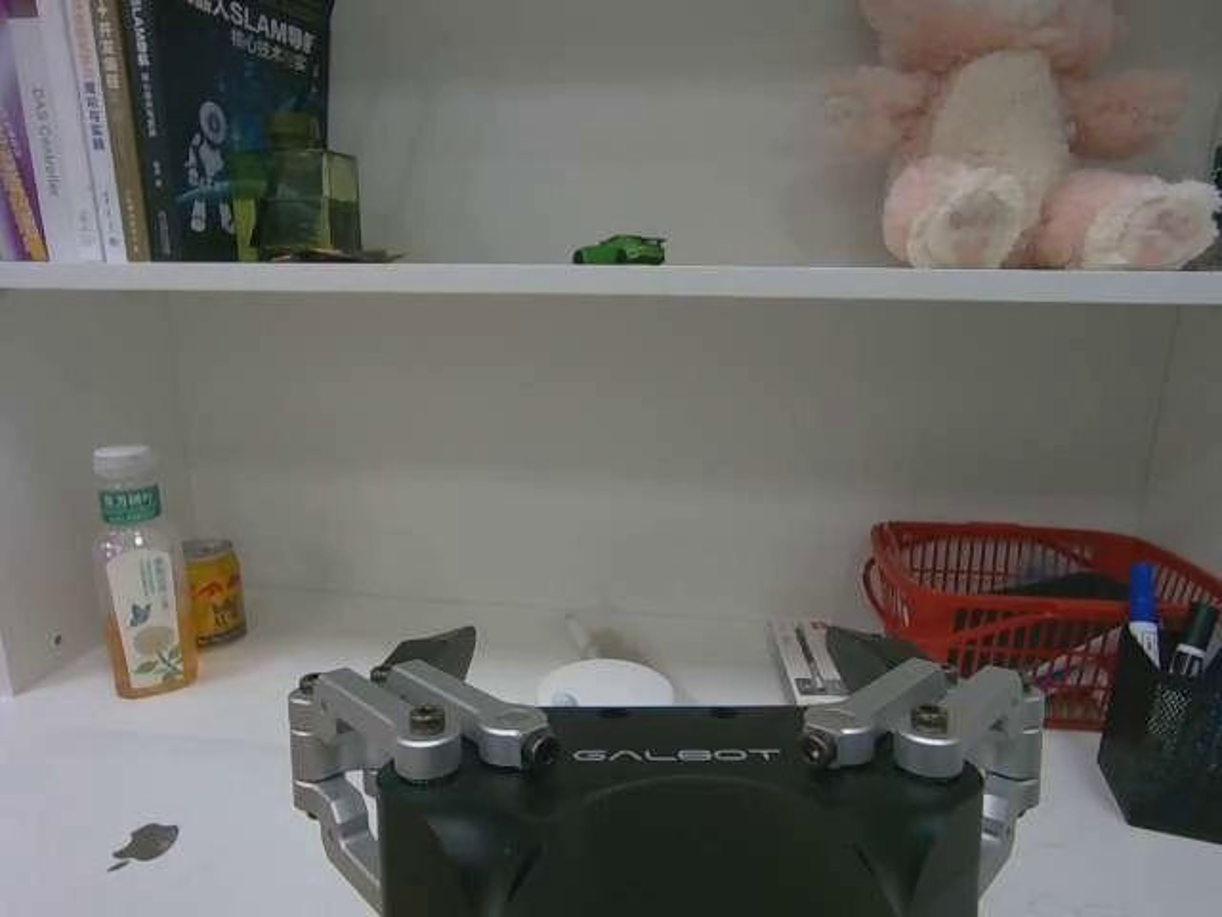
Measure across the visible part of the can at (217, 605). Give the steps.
Real span ≈ 9.6 cm
Edges: (210, 540), (221, 642)
Span in pixels = sqrt((221 - 210)^2 + (642 - 540)^2) = 103 px
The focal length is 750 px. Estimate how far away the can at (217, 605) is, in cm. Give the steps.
Depth = focal length * real span / span in pixels = 750 * 9.6 / 103 = 69.9 cm
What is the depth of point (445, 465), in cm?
76.8
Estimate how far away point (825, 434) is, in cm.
70.9
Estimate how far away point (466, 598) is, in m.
0.800
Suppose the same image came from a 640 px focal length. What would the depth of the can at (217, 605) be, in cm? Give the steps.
Depth = focal length * real span / span in pixels = 640 * 9.6 / 103 = 59.7 cm
